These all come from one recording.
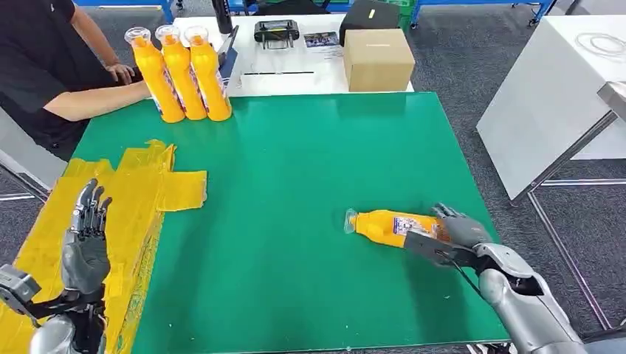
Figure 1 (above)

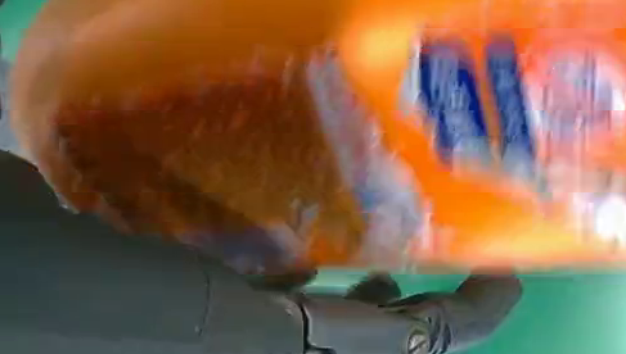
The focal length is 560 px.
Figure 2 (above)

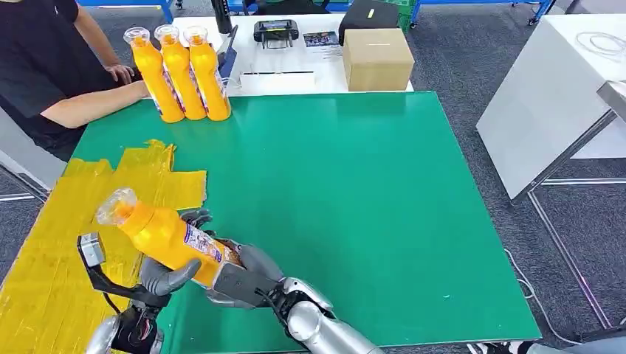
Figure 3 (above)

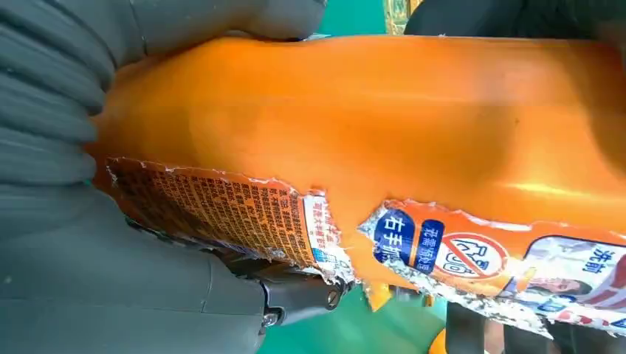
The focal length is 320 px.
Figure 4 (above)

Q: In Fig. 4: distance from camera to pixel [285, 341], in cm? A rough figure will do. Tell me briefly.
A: Along the camera's viewing axis, pixel [285, 341] is 37 centimeters out.
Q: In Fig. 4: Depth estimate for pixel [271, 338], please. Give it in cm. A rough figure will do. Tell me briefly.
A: The camera sees pixel [271, 338] at a depth of 35 centimeters.
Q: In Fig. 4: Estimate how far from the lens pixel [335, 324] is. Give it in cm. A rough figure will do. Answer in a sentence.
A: The distance from the camera to pixel [335, 324] comes out to 41 centimeters.
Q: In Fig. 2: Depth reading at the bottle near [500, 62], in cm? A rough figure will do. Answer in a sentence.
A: The distance from the camera to the bottle near [500, 62] is 8 centimeters.
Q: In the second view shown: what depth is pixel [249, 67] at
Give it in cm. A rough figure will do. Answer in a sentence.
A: From where the picture was taken, pixel [249, 67] is about 10 centimeters away.
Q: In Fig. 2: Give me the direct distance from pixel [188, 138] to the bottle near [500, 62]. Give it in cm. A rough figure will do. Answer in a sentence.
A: The vector from pixel [188, 138] to the bottle near [500, 62] has a length of 6 centimeters.
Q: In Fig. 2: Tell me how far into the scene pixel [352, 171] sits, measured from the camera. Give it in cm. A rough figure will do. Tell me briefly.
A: The depth of pixel [352, 171] is 10 centimeters.
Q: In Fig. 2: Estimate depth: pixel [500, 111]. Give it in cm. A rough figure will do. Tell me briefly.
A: In camera coordinates, pixel [500, 111] has a depth of 8 centimeters.
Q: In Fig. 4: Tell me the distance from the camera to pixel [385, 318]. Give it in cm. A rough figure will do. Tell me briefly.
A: The z-distance from the camera to pixel [385, 318] is 47 centimeters.
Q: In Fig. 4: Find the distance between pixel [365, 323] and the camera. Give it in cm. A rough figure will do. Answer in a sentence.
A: The distance from the camera to pixel [365, 323] comes out to 45 centimeters.
